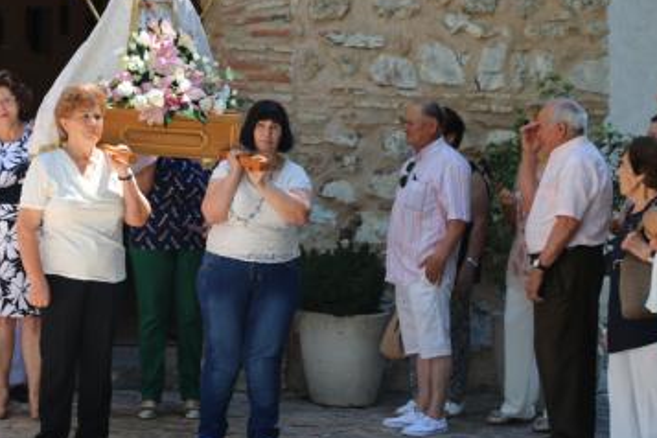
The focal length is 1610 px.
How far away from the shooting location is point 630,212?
280 inches

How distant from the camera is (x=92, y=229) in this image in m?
6.94

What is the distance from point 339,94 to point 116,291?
2894mm

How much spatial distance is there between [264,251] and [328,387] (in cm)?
190

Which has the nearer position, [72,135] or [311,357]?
[72,135]

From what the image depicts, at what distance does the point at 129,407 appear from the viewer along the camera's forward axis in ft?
28.4

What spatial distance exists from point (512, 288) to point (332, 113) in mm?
1754

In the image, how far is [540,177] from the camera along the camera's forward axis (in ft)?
26.5

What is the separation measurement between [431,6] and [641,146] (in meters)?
3.23

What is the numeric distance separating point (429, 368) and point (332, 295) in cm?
88

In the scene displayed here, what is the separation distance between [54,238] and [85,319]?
0.39m

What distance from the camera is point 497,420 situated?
8.56 meters

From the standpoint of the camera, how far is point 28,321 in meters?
8.11

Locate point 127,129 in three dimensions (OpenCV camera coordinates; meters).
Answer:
(-0.92, -0.41, 7.37)

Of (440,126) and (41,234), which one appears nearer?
(41,234)

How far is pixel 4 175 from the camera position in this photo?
26.3 ft

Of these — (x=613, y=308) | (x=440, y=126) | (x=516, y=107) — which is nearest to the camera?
(x=613, y=308)

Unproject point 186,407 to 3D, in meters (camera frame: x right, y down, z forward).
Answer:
(-0.74, 0.98, 8.42)

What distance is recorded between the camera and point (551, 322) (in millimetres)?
7644

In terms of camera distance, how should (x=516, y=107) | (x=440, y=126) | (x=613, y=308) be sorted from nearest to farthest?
(x=613, y=308)
(x=440, y=126)
(x=516, y=107)

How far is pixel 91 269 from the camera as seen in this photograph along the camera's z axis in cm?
692

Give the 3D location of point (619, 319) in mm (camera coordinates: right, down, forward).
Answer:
(1186, 408, 6674)
